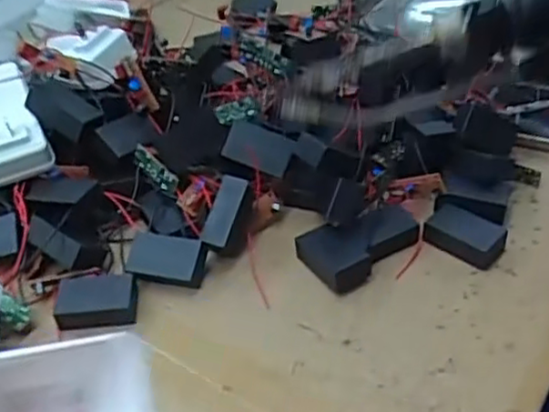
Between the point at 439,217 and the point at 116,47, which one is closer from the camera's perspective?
the point at 439,217

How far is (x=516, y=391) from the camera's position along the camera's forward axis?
381 millimetres

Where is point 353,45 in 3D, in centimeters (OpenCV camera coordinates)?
(6.6, -13.5, 57.6)

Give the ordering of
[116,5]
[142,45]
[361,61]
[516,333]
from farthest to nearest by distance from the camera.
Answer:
1. [116,5]
2. [142,45]
3. [516,333]
4. [361,61]

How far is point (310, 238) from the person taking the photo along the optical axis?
463mm

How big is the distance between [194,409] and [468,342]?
166mm

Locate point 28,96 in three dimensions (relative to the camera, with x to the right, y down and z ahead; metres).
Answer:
(-0.176, -0.078, 0.496)

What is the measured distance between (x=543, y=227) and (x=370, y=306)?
0.143m

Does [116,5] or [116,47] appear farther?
[116,5]

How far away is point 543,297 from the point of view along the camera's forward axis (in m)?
0.431

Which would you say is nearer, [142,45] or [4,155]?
[4,155]

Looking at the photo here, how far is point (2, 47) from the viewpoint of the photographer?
0.554 metres

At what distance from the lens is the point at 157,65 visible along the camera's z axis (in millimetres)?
533

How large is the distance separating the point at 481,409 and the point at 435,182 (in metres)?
0.163

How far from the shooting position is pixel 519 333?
0.411m

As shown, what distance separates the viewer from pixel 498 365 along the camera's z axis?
39.5 cm

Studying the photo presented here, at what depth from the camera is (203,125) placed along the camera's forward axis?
1.645 ft

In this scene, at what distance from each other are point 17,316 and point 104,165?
0.423ft

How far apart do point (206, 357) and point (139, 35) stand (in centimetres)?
29.6

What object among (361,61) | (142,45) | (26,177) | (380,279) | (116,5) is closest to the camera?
(361,61)

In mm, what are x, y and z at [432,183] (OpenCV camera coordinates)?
(110, -16, 479)

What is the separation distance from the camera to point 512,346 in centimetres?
40.5

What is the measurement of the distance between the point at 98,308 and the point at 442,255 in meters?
0.228
